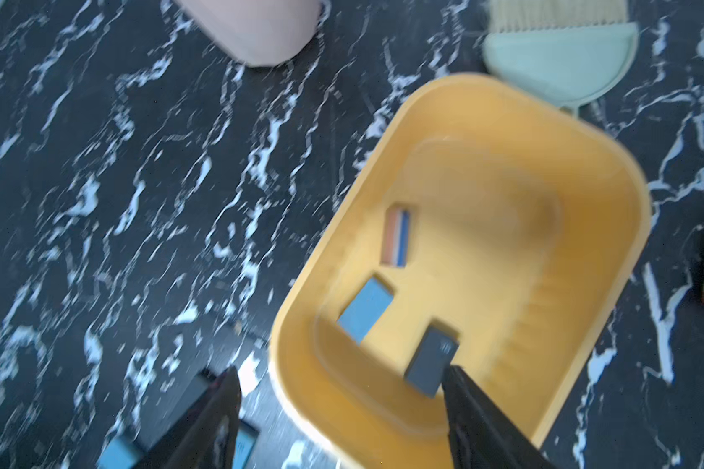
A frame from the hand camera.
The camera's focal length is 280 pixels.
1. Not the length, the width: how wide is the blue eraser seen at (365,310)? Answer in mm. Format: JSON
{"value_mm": 24}
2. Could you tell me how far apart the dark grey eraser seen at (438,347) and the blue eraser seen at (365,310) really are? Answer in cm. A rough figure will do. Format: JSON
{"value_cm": 6}
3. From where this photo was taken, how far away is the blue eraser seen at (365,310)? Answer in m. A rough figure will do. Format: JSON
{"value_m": 0.23}
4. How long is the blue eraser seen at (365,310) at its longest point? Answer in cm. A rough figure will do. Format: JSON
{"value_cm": 5}
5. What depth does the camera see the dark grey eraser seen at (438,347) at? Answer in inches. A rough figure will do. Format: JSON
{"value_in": 9}
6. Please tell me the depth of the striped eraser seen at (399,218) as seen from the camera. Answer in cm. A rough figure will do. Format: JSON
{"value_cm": 23}
